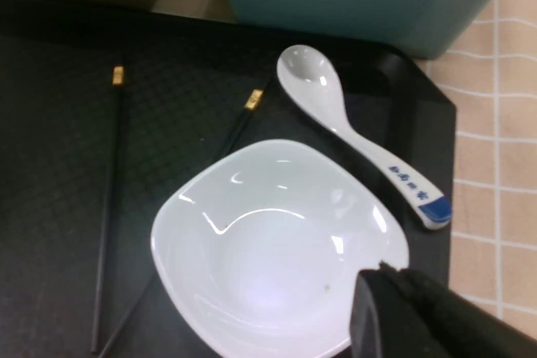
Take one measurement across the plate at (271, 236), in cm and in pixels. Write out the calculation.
Physical size ≈ 12.4 cm
Edges: (198, 335), (351, 175)
Size in pixels = √((351 - 198)² + (335 - 175)²) = 221 px
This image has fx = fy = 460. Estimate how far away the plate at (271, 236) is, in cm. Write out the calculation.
Distance from the camera = focal length × physical size / size in pixels = 460 × 12.4 / 221 = 25.8 cm
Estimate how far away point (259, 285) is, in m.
0.266
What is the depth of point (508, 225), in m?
0.288
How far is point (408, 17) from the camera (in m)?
0.322
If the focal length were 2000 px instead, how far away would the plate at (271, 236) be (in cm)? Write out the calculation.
Distance from the camera = focal length × physical size / size in pixels = 2000 × 12.4 / 221 = 112.2 cm
